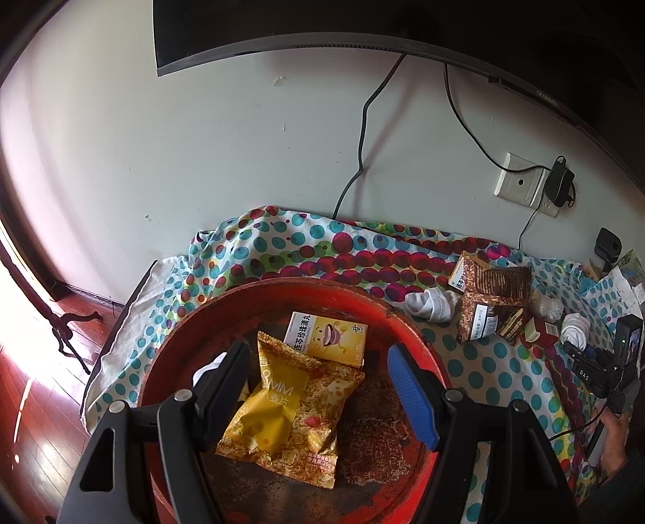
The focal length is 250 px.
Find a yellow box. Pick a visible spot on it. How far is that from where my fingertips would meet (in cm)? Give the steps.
Where the fingertips would meet: at (317, 342), depth ≈ 13.1 cm
Yellow box: at (319, 337), depth ≈ 26.1 cm
Forward = object depth − fingertip depth = 26.1 − 13.1 = 13.0 cm
Right of the fingertips ≈ 0.1 cm
Down from the fingertips ≈ 3.0 cm
Total distance = √(forward² + right² + down²) = √(13.0² + 0.1² + 3.0²) = 13.3 cm
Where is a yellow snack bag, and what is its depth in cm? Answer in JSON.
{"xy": [283, 428], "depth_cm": 19.6}
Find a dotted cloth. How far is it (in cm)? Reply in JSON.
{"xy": [390, 260], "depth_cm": 38.5}
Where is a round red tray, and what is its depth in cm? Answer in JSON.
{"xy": [383, 468], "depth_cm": 18.7}
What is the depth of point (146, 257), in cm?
61.6
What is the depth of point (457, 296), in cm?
30.1
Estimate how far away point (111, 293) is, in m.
0.872
